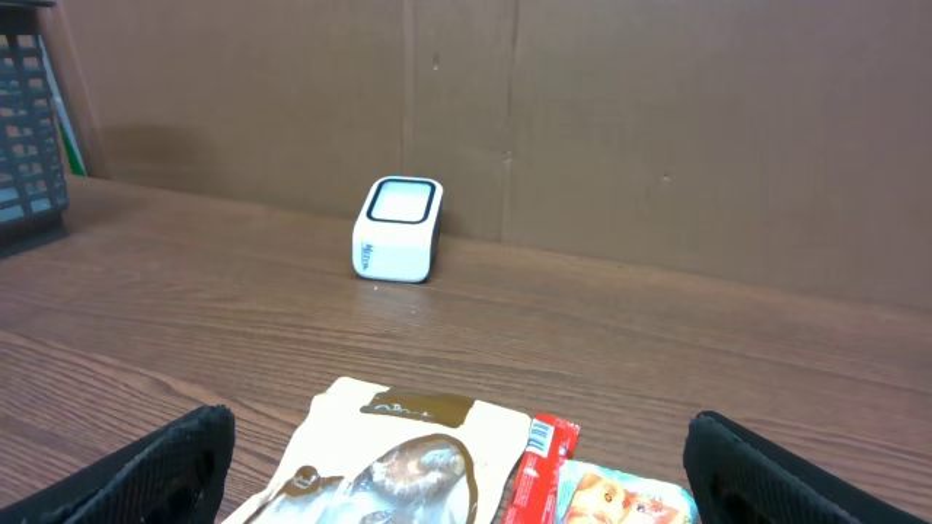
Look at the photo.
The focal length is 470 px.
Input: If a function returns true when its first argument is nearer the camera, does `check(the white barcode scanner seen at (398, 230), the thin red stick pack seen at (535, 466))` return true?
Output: no
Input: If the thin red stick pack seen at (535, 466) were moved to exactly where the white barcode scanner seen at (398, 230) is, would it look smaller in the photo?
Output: yes
